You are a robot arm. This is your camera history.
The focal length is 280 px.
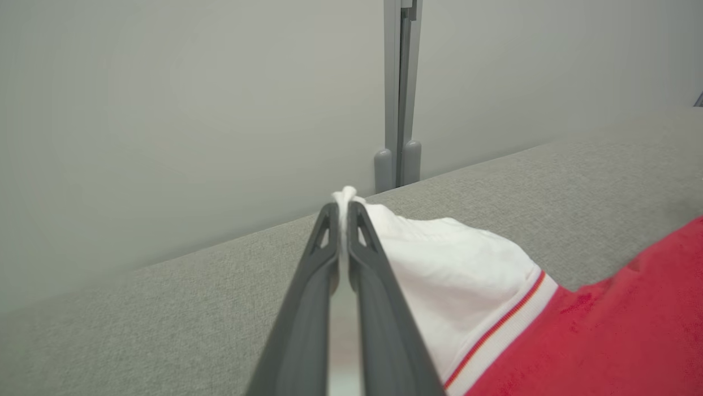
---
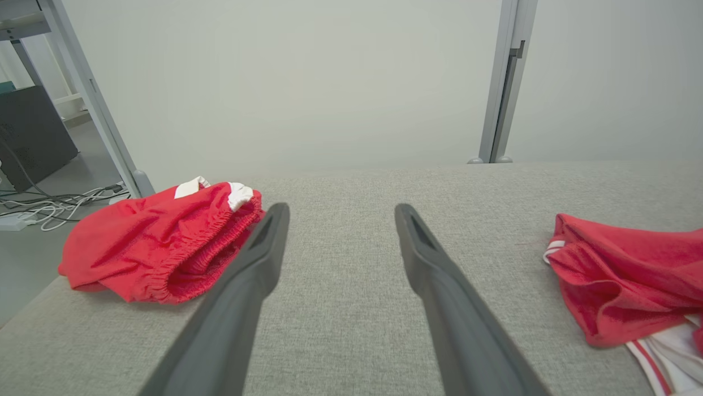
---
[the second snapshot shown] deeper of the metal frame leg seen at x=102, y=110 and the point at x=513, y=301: The metal frame leg seen at x=102, y=110
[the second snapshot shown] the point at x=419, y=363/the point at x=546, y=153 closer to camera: The point at x=419, y=363
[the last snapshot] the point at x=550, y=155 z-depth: 27 inches
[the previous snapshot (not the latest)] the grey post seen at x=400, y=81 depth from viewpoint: 19 inches
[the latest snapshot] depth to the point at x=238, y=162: 30 inches
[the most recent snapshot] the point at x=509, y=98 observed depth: 24 inches
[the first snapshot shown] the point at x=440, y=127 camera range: 22 inches
